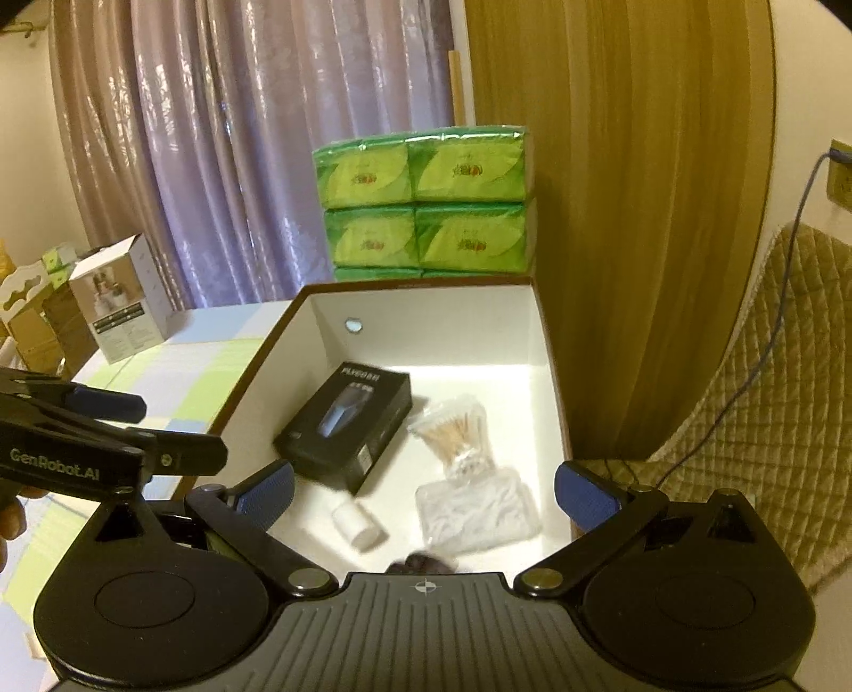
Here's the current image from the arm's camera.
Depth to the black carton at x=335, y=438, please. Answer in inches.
13
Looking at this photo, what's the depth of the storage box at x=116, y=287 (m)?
0.51
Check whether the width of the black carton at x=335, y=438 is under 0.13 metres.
Yes
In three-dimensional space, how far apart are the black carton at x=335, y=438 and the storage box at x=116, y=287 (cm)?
51
